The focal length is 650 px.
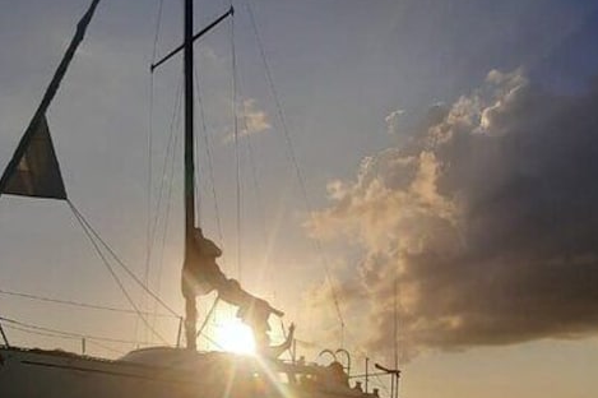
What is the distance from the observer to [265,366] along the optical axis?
22732 millimetres

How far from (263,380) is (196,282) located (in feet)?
13.1

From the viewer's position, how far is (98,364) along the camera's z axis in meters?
17.4

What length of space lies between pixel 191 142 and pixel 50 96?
5856 millimetres

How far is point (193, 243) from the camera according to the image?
22.6 meters

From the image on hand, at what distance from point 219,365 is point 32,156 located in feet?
28.2

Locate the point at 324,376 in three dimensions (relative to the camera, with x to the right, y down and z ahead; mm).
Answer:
(887, 6909, 26074)

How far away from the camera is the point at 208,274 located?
74.8ft

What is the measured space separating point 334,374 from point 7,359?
1479 cm

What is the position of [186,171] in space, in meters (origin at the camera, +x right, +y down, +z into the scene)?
(-4.04, -0.97, 22.99)

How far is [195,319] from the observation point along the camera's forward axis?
73.1ft

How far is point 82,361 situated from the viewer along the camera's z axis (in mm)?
17165

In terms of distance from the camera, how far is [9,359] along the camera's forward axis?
1638 cm

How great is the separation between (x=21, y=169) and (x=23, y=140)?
2.69 feet

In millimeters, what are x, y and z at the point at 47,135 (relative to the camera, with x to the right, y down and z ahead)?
(-7341, -1824, 18256)

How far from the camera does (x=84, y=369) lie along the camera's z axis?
17.1 meters

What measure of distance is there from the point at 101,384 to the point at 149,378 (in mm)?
1537

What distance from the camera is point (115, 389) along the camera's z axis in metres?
17.7
